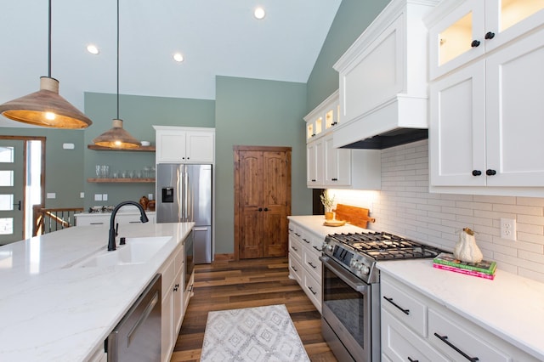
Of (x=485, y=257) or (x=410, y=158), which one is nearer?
(x=485, y=257)

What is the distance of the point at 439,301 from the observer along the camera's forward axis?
1.08m

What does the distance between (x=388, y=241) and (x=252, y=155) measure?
298cm

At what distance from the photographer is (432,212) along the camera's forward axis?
191 centimetres

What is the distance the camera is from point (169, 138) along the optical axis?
13.8 feet

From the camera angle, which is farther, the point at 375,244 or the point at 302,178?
the point at 302,178

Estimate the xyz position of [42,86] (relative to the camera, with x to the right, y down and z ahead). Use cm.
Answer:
(-137, -57, 145)

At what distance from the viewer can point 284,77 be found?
15.1 ft

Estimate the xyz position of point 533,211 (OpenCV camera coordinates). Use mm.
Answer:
(1379, 159, 1276)

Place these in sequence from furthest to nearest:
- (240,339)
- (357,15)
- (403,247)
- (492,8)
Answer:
(357,15) → (240,339) → (403,247) → (492,8)

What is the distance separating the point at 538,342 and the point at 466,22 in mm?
1557

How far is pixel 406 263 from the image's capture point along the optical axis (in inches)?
59.7

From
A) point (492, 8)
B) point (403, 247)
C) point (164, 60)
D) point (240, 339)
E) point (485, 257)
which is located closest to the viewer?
point (492, 8)

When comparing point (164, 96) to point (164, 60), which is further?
point (164, 96)

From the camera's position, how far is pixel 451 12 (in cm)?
135

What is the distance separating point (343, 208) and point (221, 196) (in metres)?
2.26

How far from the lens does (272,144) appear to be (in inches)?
181

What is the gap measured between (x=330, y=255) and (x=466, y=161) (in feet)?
3.82

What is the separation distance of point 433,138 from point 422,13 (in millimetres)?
800

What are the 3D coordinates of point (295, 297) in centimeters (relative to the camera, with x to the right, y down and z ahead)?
(28, 142, 294)

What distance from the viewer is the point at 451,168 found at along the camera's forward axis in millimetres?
1345

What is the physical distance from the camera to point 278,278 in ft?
11.6

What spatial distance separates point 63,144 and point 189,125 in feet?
9.55
